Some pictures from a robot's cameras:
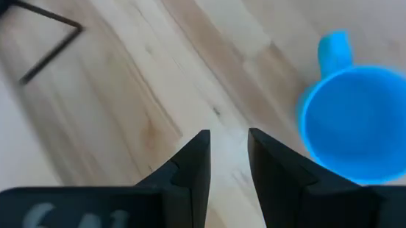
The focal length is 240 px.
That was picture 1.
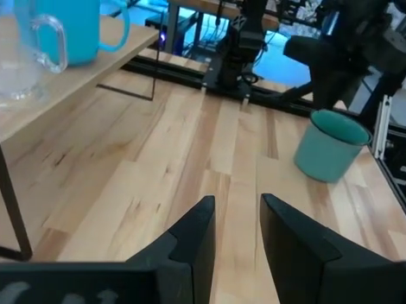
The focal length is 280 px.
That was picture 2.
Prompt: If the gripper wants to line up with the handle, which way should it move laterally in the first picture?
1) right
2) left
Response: 1

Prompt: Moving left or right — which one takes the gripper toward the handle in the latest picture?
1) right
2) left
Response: 2

